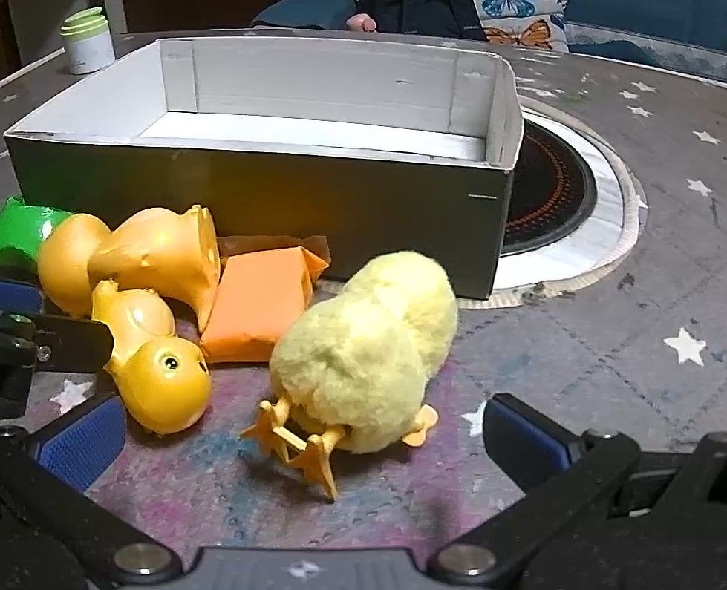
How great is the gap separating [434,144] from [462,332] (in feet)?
0.62

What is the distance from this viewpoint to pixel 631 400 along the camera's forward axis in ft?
0.71

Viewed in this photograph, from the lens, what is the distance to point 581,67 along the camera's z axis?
1.829 feet

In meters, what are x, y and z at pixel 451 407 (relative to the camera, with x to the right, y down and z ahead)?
(0.036, 0.045, 0.218)

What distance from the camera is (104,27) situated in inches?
22.35

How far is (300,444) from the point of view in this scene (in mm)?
168

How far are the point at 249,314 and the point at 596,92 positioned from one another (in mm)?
444

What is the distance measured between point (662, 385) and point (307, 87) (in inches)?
12.80

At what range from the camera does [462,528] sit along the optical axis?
0.582ft

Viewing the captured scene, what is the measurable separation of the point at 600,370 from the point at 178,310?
19.9 centimetres

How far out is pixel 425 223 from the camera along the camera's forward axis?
0.24 m

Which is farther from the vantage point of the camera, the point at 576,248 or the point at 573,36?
the point at 573,36

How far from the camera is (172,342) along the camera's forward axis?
0.646 ft

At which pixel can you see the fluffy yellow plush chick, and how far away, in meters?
(367, 356), 0.161 meters

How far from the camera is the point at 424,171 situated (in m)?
0.23

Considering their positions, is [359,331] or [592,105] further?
[592,105]

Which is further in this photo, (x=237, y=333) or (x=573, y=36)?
(x=573, y=36)

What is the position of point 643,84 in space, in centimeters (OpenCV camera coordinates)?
(32.0, -22.7, 53.0)
